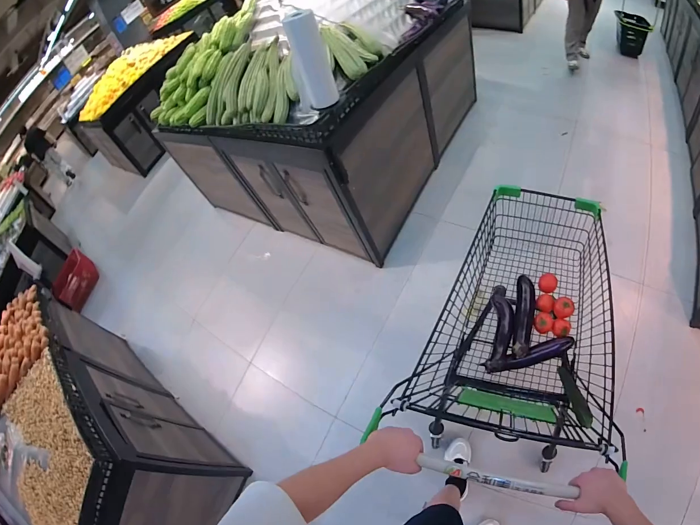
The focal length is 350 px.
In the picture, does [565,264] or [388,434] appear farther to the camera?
[565,264]

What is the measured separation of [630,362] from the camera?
1.12 metres

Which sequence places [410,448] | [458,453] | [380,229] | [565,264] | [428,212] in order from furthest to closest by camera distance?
[428,212] → [380,229] → [458,453] → [565,264] → [410,448]

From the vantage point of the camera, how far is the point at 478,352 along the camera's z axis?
3.594 ft

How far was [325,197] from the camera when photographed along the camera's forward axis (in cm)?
145.8

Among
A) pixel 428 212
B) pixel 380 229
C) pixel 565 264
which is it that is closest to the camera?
pixel 565 264

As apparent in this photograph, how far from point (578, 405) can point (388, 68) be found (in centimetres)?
140.4

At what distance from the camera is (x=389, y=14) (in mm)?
1433

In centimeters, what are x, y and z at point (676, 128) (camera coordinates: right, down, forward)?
(219.9, -96.4, 148.7)

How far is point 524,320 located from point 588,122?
1721 mm

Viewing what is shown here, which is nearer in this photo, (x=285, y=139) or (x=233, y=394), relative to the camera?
(x=285, y=139)

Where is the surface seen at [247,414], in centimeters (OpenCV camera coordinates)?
(-56.5, 77.9, 166.4)

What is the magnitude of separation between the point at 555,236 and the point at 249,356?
1.57 m

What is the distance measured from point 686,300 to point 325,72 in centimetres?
188.2

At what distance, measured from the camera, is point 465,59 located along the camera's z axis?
1866 millimetres

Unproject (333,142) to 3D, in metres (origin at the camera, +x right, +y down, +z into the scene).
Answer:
(-0.068, -0.424, 1.199)

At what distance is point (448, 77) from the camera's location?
5.873ft

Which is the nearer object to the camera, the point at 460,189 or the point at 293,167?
the point at 293,167

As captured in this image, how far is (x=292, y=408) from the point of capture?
162.5 centimetres

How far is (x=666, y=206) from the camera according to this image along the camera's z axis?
53.36 inches

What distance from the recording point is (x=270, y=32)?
1.33 m

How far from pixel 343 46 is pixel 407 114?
0.47 metres

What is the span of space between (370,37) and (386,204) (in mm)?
796
